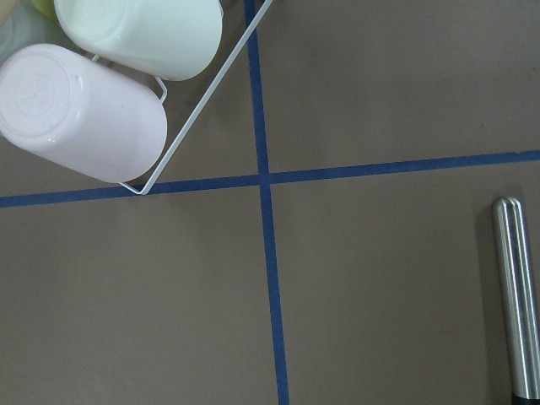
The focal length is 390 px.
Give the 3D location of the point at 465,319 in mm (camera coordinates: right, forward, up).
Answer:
(179, 359, -105)

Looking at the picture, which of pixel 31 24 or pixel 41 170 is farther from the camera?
pixel 41 170

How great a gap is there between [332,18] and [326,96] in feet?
0.244

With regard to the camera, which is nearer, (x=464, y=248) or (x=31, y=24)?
(x=31, y=24)

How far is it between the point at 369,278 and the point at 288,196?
0.106 m

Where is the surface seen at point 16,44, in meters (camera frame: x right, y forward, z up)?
(-0.142, 0.218, 0.090)

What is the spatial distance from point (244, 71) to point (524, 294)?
1.071ft

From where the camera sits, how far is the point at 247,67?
367 millimetres

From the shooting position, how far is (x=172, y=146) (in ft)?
1.170

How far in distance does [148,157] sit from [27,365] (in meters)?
0.248

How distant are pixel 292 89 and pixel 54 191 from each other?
0.241 m

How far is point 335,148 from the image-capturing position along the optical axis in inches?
14.34

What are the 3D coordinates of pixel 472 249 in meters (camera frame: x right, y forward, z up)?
(0.186, 0.361, -0.041)

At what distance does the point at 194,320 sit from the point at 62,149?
0.205 meters

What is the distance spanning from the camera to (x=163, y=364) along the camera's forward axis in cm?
36.0

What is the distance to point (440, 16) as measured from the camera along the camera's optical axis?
0.366m

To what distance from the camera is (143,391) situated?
35.9 cm

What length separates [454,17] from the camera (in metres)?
0.366

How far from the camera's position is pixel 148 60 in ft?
0.791

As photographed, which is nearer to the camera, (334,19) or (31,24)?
(31,24)

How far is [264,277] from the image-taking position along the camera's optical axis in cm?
36.2
